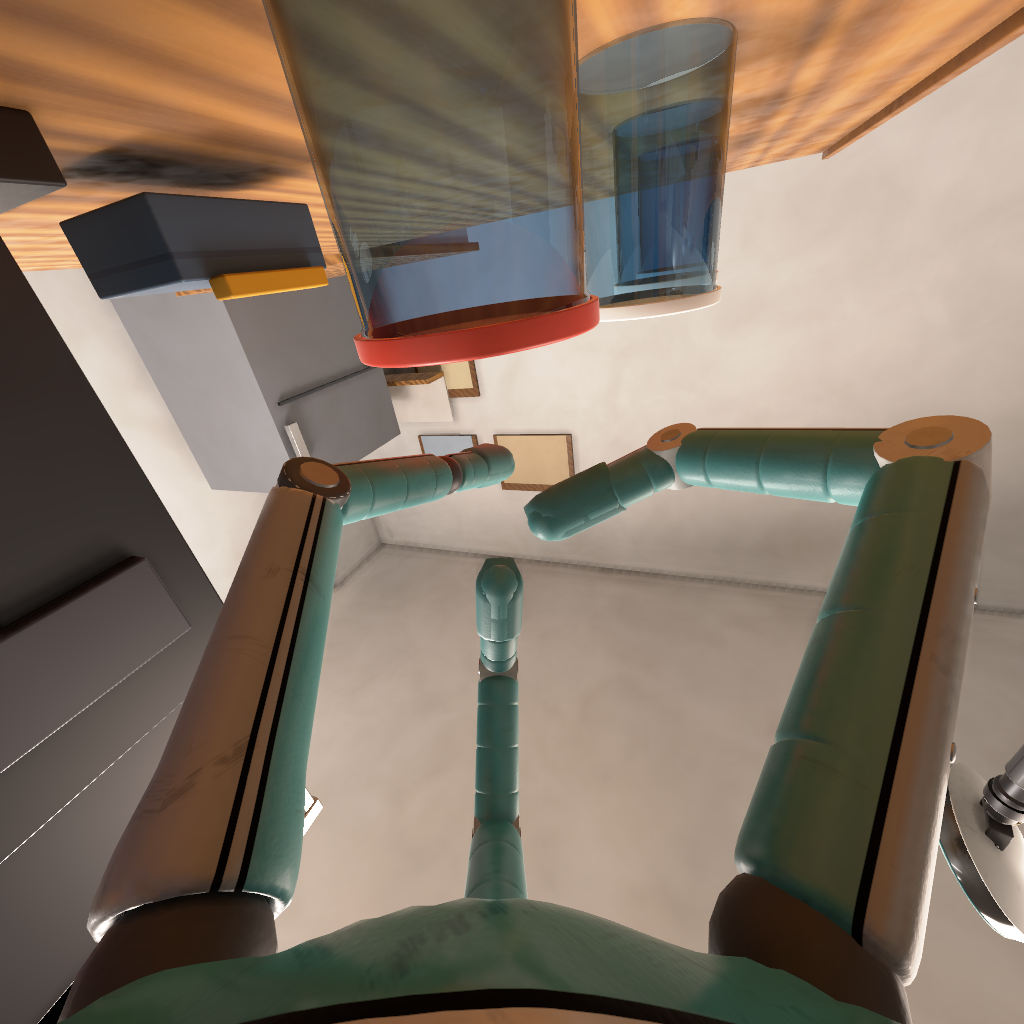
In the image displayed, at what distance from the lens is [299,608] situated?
6.6 cm

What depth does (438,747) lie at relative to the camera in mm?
2195

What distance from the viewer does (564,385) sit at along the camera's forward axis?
2.664 meters

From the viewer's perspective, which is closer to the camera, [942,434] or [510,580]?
[942,434]

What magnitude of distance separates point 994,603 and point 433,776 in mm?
3141

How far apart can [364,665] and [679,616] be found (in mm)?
1996

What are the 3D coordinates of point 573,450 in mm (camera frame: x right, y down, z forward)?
(403, -403, 2861)

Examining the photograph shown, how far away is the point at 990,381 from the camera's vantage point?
1.953m

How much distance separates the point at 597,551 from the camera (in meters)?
3.200

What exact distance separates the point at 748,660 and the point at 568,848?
134.7cm

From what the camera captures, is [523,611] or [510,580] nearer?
[510,580]

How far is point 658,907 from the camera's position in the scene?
1.548m

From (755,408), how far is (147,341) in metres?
3.013

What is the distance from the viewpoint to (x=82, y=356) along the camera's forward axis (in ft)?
6.570

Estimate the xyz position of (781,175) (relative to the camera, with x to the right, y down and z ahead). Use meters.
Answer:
(1.149, -1.434, 1.863)

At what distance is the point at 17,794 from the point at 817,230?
106.12 inches

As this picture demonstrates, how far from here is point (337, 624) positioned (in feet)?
10.256

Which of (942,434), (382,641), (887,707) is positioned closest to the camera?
(887,707)

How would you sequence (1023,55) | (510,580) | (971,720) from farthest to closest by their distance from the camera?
1. (971,720)
2. (1023,55)
3. (510,580)

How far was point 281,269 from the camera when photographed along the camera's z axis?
34.4 cm

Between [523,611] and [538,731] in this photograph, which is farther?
[523,611]

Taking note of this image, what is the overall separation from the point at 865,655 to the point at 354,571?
3.917 metres

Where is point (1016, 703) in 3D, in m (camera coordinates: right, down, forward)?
(2.283, 0.867, 1.978)
